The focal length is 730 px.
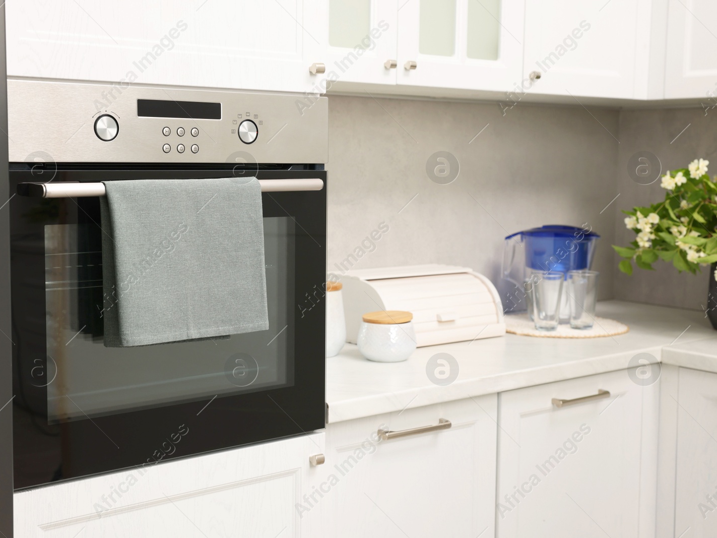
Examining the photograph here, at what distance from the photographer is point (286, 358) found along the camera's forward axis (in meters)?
1.23

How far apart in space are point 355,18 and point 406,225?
0.67m

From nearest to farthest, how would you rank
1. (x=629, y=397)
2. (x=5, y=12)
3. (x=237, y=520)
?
(x=5, y=12) < (x=237, y=520) < (x=629, y=397)

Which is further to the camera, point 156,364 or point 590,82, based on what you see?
point 590,82

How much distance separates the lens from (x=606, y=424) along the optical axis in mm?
1725

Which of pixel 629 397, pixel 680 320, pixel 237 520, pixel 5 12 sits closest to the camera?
pixel 5 12

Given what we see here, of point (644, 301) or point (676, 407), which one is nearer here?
point (676, 407)

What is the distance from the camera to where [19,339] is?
994 millimetres

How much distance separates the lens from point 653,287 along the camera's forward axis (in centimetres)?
242

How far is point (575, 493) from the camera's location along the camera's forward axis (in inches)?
66.4

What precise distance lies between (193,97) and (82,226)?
25 centimetres

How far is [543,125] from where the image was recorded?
88.3 inches

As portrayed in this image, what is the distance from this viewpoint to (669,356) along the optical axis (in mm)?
1769

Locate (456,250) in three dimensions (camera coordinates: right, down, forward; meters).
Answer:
(0.28, -0.05, 2.12)

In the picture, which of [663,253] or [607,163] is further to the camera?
[607,163]

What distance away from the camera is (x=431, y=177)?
204 centimetres

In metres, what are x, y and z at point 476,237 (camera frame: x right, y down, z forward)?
(0.35, -0.09, 2.16)

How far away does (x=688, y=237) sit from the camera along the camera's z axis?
6.08 ft

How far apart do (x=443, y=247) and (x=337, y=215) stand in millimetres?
373

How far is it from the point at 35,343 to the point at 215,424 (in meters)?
0.31

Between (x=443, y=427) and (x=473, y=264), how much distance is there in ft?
2.65

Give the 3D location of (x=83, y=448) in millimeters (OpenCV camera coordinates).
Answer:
(-401, 262, 1056)

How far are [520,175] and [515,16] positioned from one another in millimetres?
610
